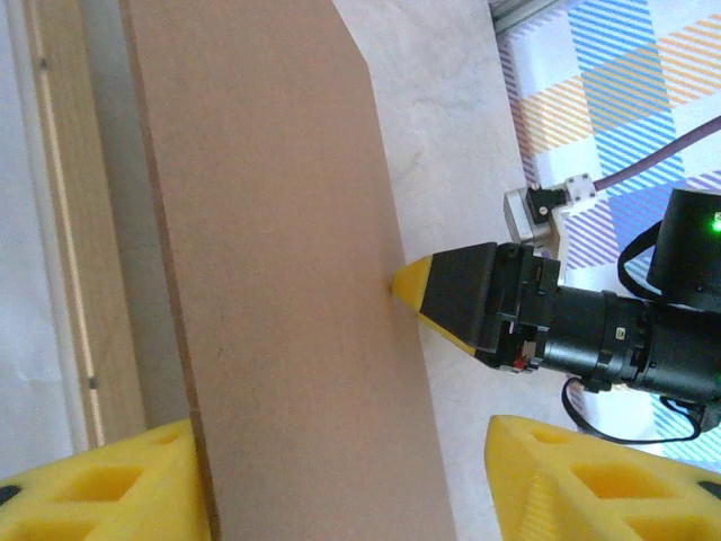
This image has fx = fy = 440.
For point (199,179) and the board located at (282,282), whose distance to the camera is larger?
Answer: board located at (282,282)
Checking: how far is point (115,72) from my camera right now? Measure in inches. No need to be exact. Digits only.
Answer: 9
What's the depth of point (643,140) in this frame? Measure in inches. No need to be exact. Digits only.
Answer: 22
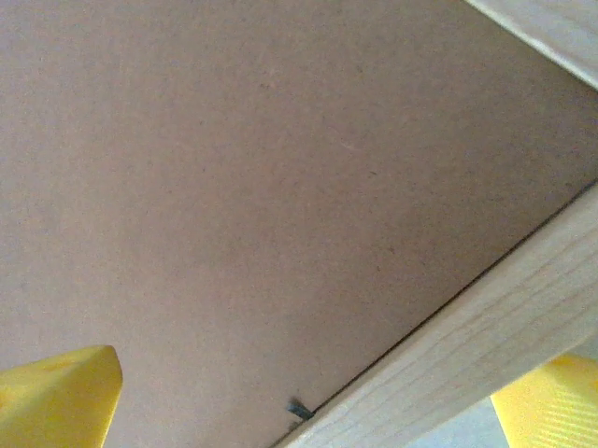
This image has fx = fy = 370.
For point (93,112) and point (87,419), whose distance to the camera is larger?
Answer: point (93,112)
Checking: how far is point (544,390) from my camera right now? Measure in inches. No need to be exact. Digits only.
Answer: 3
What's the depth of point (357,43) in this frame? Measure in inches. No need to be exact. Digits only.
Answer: 3
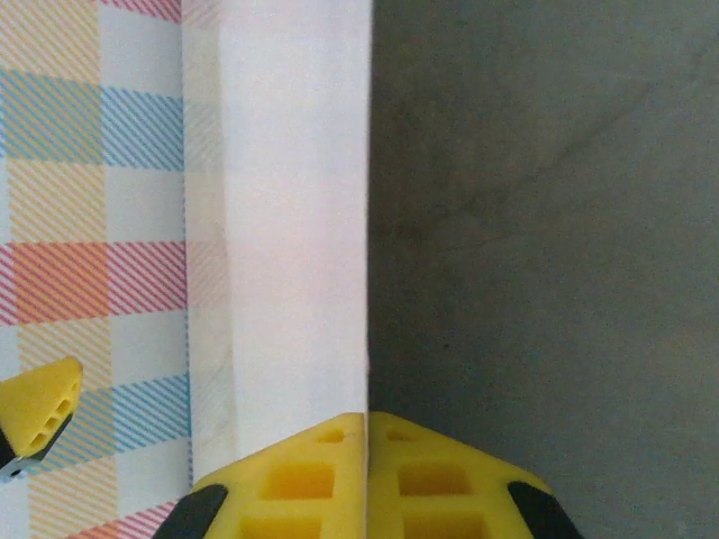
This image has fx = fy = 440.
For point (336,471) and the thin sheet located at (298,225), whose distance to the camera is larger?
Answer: thin sheet located at (298,225)
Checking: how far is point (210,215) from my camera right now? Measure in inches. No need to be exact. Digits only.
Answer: 17
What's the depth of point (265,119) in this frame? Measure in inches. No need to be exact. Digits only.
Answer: 12
